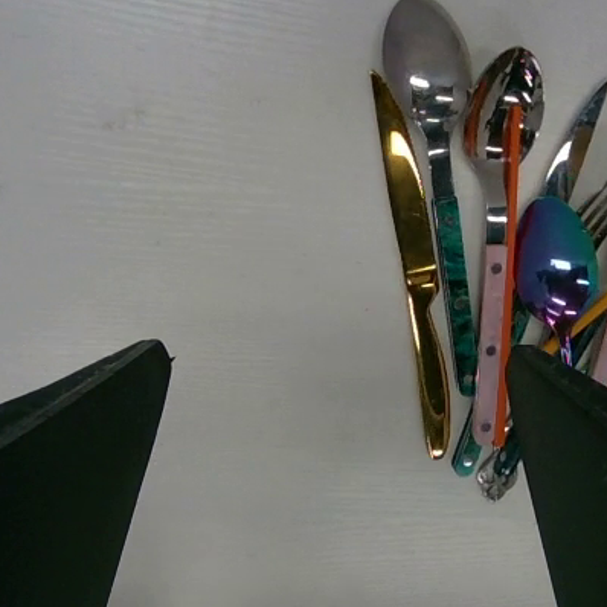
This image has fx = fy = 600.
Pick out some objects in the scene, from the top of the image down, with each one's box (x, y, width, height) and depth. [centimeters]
1. silver spoon with pink handle: [464, 47, 80, 400], 27.7 cm
2. gold knife: [371, 72, 79, 387], 30.2 cm
3. orange stick: [494, 105, 28, 342], 28.7 cm

